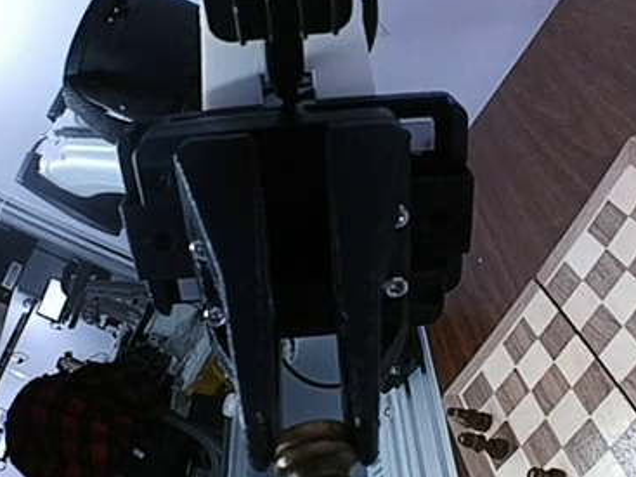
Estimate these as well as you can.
Relative to the camera, is point <214, 453> nearer than point <243, 382>?
A. Yes B. No
B
Compute the depth of point <519, 335> in camera coordinates.
A. 4.8 inches B. 2.5 inches C. 9.3 inches D. 18.0 inches
D
Need depth of point <536, 186> from the camera.
A. 46.4 inches B. 21.9 inches C. 98.3 inches
B
What's the range from the camera to point <252, 217>?
A. 3.3 inches B. 2.3 inches C. 7.3 inches D. 4.9 inches
D
Please report how much more distance separates the camera from point <385, 439> than from point <595, 457>.
A. 15.2 inches B. 10.7 inches C. 7.5 inches D. 21.6 inches
B
